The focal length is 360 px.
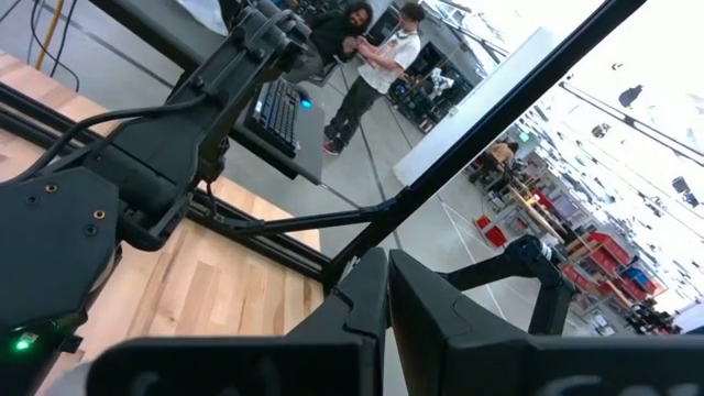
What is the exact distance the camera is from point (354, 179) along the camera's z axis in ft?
11.354

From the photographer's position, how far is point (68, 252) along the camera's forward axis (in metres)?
0.175

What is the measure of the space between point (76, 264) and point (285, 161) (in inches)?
31.58

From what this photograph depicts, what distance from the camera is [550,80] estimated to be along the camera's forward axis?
1.863 ft

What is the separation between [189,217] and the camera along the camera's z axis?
66.5 centimetres

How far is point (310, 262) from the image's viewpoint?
2.562 feet

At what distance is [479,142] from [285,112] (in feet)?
2.233

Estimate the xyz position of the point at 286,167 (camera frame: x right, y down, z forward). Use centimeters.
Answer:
(-18.7, -9.2, 97.2)

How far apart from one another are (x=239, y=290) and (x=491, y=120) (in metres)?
0.526

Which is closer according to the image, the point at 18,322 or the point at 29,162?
the point at 18,322

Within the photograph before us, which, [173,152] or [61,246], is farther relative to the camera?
[173,152]

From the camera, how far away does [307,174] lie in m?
0.985

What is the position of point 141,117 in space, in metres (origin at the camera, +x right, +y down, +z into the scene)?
(-0.160, -0.063, 0.264)

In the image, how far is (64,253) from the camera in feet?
0.570

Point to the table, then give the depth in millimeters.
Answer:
[253,278], 670 millimeters

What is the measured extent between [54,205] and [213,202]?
0.535m

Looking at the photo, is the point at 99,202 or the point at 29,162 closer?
the point at 99,202

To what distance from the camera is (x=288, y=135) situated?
39.81 inches
